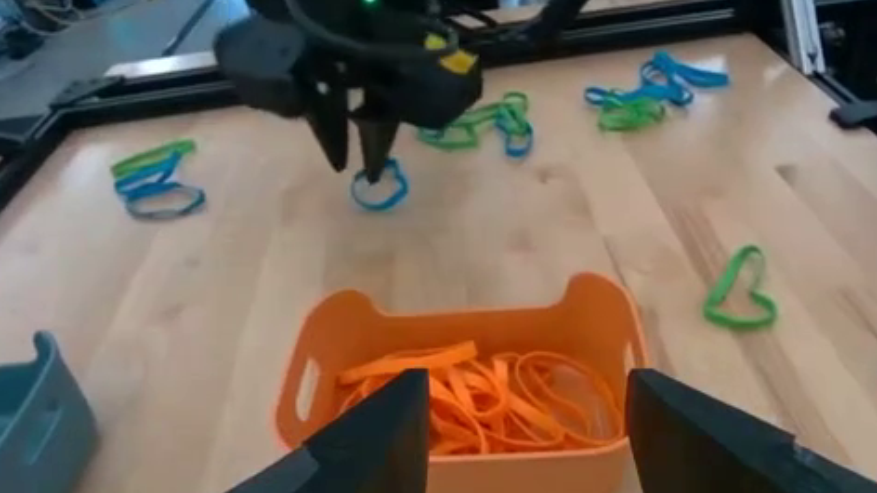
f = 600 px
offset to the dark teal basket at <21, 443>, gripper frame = Left: 21.2 centimetres, down: 9.3 centimetres and forward: 12.7 centimetres.
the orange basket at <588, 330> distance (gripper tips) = 19.6 centimetres.
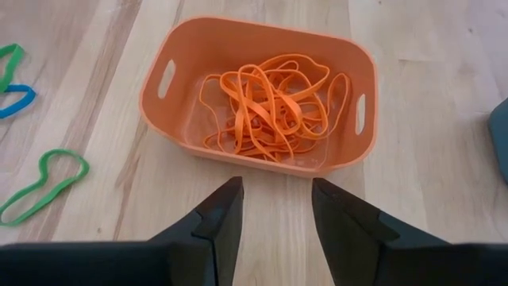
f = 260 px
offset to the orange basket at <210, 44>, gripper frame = Left: 4.8 centimetres, up: 5.8 centimetres and forward: 13.5 centimetres.
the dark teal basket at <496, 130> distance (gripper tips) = 22.4 centimetres.
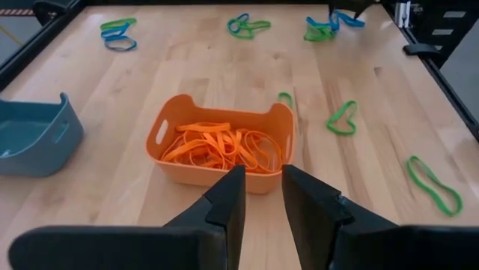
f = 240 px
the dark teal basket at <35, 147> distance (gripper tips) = 27.7 centimetres.
